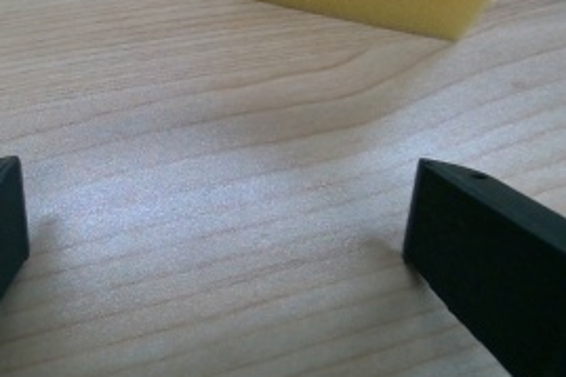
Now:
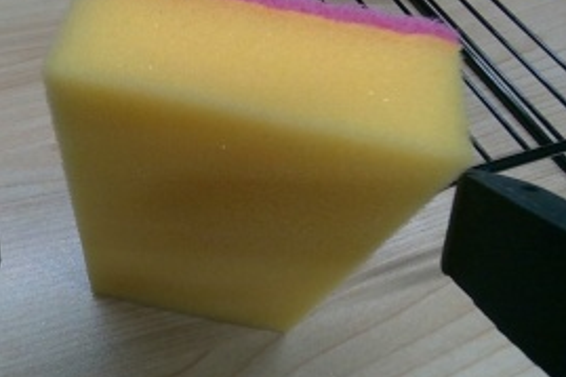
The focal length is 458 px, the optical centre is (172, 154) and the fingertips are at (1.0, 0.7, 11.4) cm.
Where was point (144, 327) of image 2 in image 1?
[286, 25]
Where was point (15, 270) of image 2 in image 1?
out of view
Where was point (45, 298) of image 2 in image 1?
out of view
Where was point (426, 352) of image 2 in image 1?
out of view
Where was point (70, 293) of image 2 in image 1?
out of view
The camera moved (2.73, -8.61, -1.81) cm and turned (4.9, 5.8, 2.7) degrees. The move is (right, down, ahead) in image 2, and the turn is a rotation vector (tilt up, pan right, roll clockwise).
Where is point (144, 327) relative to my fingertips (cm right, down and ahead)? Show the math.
In image 1: (286, 25)
Lens distortion: small
With the camera's turn undone = (286, 25) rotated by (-4.9, -5.8, -2.7) degrees = (231, 64)
Disparity in y = 64 - 327 = -263 px
Pixels from centre = 64 - 154 = -90 px
Depth = (focal length * move down - pixels from centre * move ahead) / disparity = (458 * (-8.61) - (-90) * (-1.81)) / (-263) = (-3943.38 - 162.9) / (-263) = -4106.28 / (-263) = 15.6 cm
Right of the camera = (x - centre x) * depth / focal length = (144 - 172) * 15.6 / 458 = -1.0 cm
Down from the camera = (y - centre y) * depth / focal length = (327 - 154) * 15.6 / 458 = 5.9 cm
Offset = (right, down, depth) - fingertips = (-1.0, 5.9, 15.6) - (1.0, 0.7, 11.4) = (-2.0, 5.2, 4.2) cm
Is that point where the fingertips would close? no
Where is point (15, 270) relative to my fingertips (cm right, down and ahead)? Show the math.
In image 1: out of view, so can't triangulate
Depth by eye ≈ 16.3 cm
Right of the camera = (x - centre x) * depth / focal length = (15 - 172) * 16.3 / 458 = -5.6 cm
Down from the camera = (y - centre y) * depth / focal length = (270 - 154) * 16.3 / 458 = 4.1 cm
Offset = (right, down, depth) - fingertips = (-5.6, 4.1, 16.3) - (1.0, 0.7, 11.4) = (-6.6, 3.4, 4.9) cm
Is that point where the fingertips would close? no
